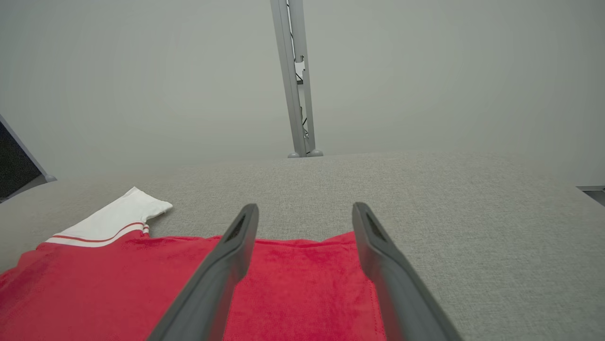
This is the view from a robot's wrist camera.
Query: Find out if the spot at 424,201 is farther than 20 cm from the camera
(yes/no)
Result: Yes
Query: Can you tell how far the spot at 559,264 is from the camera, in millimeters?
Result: 202 mm
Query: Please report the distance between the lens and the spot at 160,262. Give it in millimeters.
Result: 238 mm
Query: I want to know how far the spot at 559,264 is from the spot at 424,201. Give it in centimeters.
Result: 13.0 cm
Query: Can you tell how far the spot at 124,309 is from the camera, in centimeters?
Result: 20.2 cm
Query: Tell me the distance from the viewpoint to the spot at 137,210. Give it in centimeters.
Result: 31.7 cm
